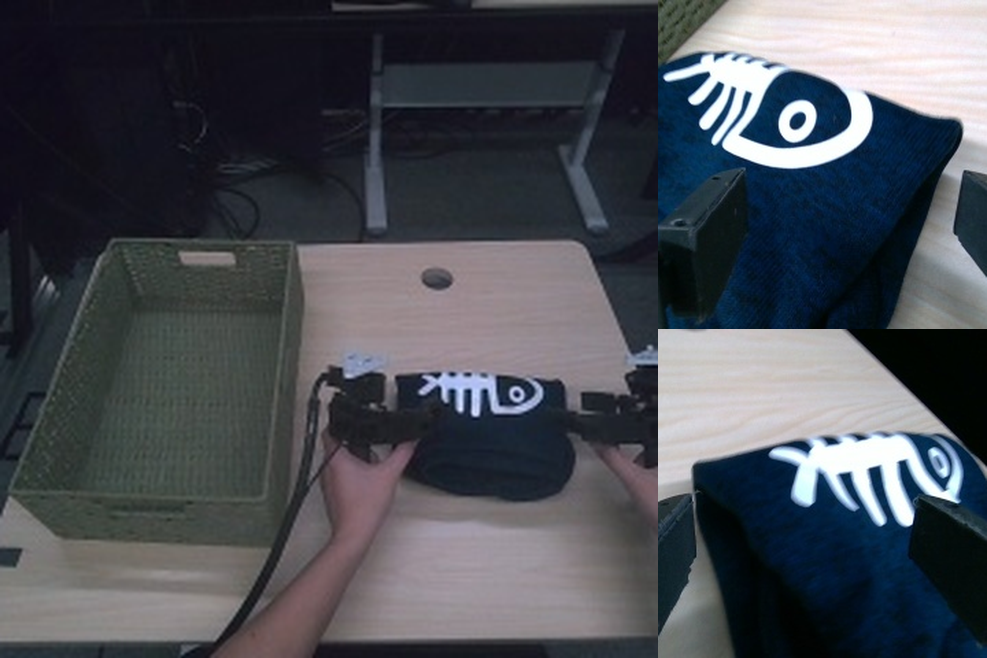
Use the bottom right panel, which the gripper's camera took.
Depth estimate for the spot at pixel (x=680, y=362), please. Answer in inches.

9.0 in

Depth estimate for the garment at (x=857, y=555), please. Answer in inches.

4.9 in

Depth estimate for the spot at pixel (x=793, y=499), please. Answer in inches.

4.9 in

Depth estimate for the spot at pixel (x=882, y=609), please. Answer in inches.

4.7 in

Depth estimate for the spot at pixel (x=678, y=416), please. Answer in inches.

7.5 in

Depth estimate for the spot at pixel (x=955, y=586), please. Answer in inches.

3.3 in

